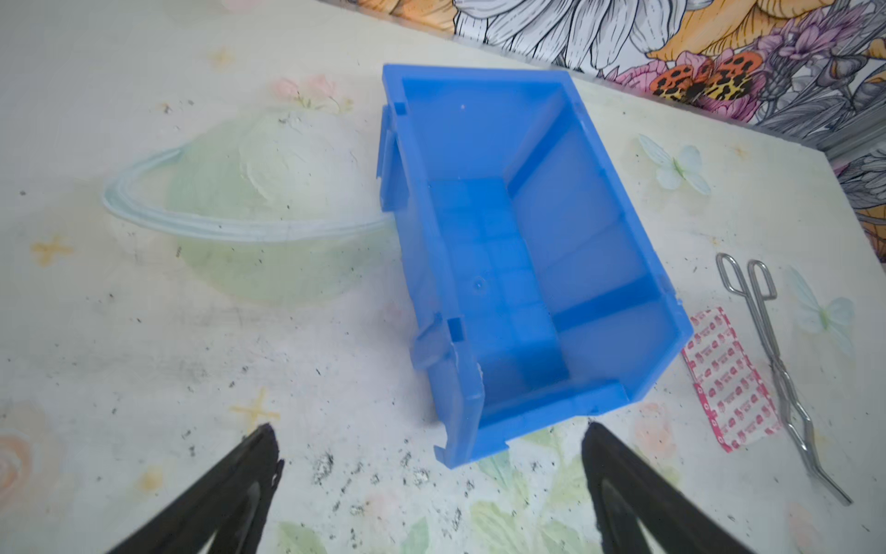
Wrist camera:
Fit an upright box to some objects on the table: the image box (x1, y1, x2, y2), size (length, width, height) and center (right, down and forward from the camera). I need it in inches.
blue plastic bin: [377, 65, 691, 468], [9.1, 6.2, 4.5], [1.5, -0.5, 9.5] in

